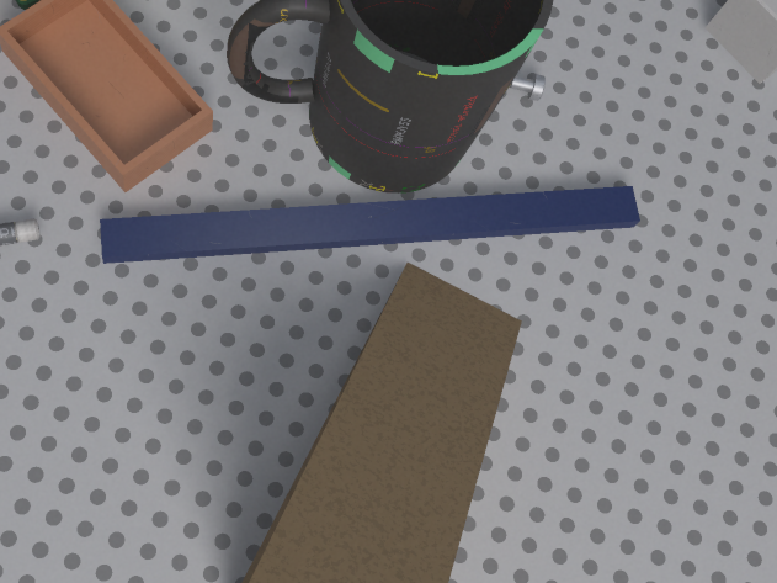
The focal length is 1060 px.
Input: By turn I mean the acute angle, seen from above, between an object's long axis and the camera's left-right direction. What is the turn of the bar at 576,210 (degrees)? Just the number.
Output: 8
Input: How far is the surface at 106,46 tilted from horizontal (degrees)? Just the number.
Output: 0
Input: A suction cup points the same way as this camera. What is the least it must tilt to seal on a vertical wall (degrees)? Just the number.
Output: 68
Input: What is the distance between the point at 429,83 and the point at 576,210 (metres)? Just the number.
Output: 0.12
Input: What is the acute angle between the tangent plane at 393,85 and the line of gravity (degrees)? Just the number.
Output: 1
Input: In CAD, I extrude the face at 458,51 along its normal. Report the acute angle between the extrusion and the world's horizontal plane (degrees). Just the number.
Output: 2
